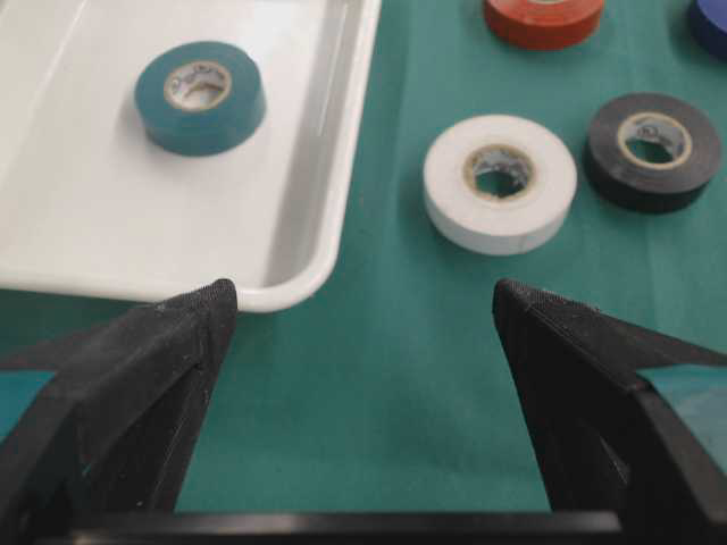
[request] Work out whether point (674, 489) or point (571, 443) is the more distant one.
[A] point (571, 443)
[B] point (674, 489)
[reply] A
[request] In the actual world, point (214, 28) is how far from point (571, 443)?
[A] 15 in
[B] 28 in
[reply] A
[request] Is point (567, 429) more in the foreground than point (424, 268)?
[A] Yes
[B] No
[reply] A
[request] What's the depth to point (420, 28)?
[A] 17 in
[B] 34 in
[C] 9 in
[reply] A
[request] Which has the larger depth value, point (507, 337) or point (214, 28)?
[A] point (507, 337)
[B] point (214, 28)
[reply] B
